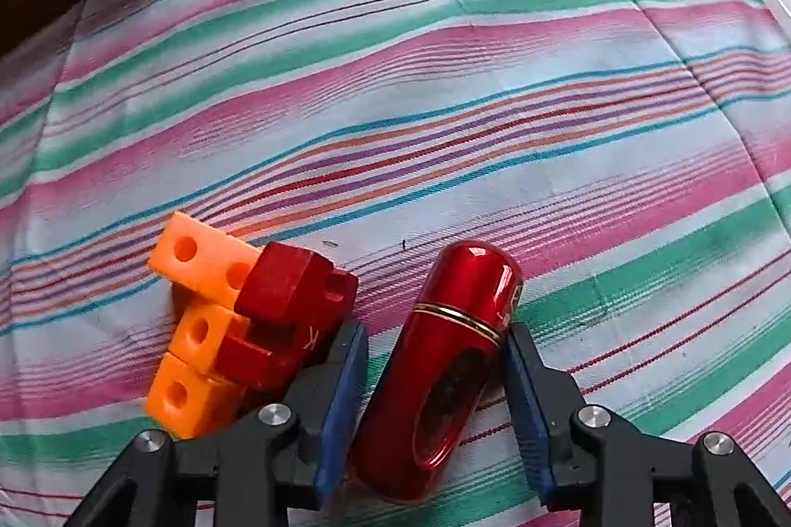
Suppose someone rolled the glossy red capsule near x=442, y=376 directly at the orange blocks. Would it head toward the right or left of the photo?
left

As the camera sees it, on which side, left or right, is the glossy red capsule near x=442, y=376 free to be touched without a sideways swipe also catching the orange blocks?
right

